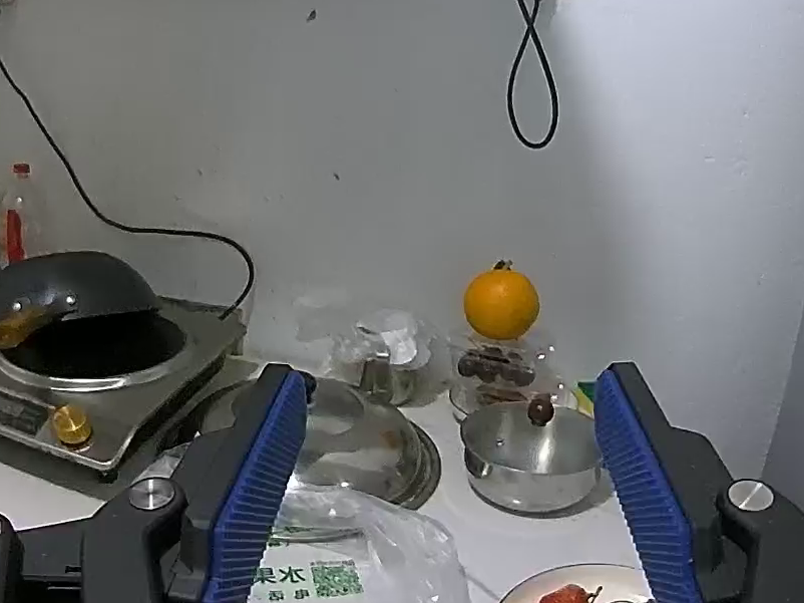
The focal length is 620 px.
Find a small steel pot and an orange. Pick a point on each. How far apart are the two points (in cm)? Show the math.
Small steel pot: pixel (499, 467), depth ≈ 57.8 cm
Orange: pixel (499, 299), depth ≈ 74.0 cm
Gap across the image ≈ 14.9 cm
Depth gap = 74.0 − 57.8 = 16.2 cm
Straight-line distance = √(gap across the image² + depth gap²) = √(14.9² + 16.2²) = 22.0 cm
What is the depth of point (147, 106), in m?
0.910
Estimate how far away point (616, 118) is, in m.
0.853
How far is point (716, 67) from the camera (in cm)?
82.9
